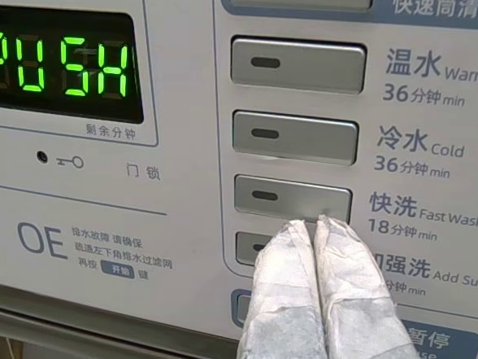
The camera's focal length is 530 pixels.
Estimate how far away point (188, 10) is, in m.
0.135
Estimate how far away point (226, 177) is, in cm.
15.4
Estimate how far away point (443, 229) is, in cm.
14.3
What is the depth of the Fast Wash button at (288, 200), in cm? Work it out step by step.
True span ≈ 3.4 cm
Opposite edges: (234, 193), (350, 208)
Span in pixels = sqrt((350 - 234)^2 + (208 - 193)^2) = 117 px
Depth = focal length * true span / span in pixels = 530 * 3.4 / 117 = 15.4 cm
